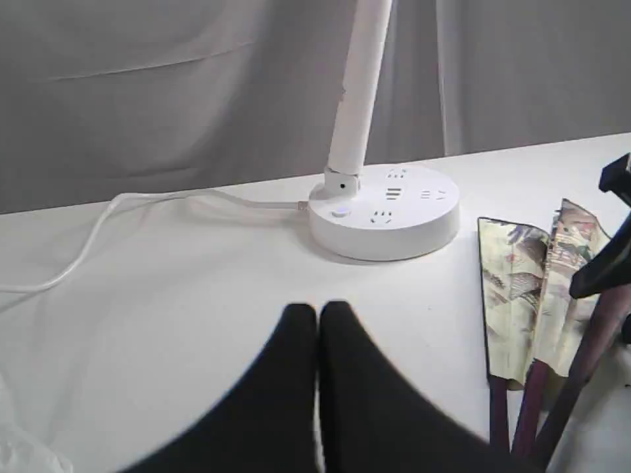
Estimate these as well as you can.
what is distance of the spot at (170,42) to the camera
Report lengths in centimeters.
Depth: 119.9 cm.
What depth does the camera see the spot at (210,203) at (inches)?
25.9 in, roughly.
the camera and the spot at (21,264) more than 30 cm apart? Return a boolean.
true
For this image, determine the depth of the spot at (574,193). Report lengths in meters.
I'd say 0.593 m.
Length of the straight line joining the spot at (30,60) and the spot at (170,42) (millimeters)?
Looks like 283 mm.
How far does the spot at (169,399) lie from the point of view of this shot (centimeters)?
About 40.3 cm.
